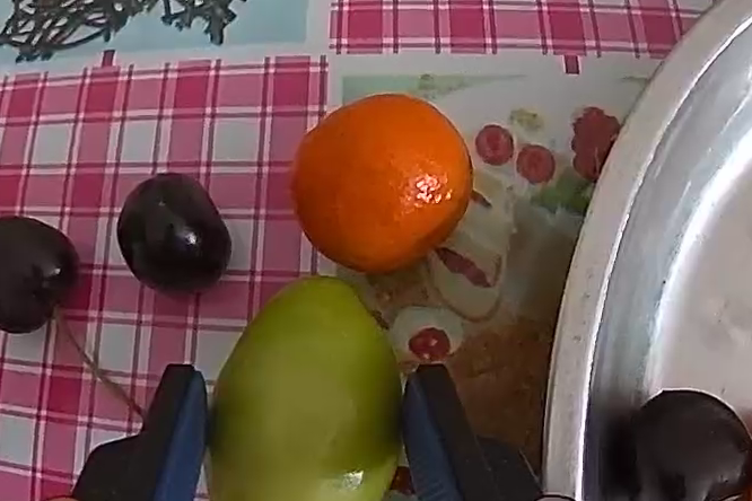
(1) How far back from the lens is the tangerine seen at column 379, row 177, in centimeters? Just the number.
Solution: 12.9
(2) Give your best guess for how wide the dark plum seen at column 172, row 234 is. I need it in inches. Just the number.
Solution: 0.9
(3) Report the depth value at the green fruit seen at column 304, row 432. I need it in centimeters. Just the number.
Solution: 11.2
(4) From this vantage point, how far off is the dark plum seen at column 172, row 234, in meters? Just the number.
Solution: 0.145
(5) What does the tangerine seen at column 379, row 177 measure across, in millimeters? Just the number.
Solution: 35
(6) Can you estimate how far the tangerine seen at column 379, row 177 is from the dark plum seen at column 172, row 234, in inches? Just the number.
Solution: 1.8
